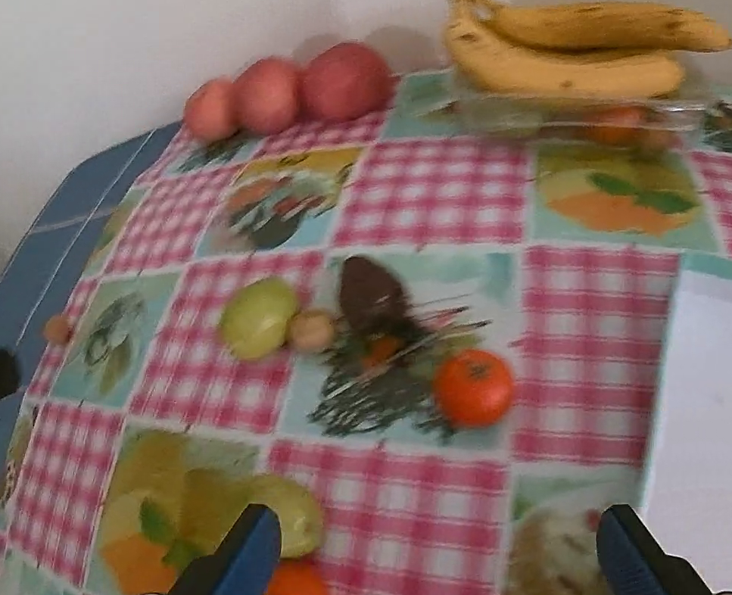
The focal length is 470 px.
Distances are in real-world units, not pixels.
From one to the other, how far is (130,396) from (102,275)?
0.544 feet

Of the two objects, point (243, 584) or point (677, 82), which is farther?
point (677, 82)

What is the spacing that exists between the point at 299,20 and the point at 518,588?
1.733 feet

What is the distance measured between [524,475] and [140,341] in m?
0.28

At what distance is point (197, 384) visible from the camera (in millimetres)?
281

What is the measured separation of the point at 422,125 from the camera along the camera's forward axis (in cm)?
37.9

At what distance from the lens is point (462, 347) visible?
0.24 m

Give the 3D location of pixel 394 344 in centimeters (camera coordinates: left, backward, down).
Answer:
(-1.5, -25.2, 2.5)

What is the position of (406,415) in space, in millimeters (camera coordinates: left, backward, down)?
(-20, -224, 58)

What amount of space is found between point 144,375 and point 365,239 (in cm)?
18.1

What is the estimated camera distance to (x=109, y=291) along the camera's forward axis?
0.38 metres

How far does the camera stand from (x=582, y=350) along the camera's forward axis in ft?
0.71

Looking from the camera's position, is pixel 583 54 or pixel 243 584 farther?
pixel 583 54

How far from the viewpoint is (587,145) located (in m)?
0.30

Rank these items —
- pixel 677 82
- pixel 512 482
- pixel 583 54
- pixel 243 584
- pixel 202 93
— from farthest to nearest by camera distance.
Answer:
pixel 202 93
pixel 583 54
pixel 677 82
pixel 512 482
pixel 243 584

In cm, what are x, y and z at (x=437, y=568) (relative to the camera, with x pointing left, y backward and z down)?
(-2.9, -17.5, 11.7)

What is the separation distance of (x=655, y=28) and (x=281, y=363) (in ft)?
1.12

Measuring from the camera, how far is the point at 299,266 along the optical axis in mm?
308

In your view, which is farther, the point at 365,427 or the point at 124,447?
the point at 124,447

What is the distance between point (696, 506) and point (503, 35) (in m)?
0.32

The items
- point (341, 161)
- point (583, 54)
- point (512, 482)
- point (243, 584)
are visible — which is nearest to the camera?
point (243, 584)

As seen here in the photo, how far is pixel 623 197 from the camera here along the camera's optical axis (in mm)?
262

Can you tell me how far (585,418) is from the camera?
0.19m
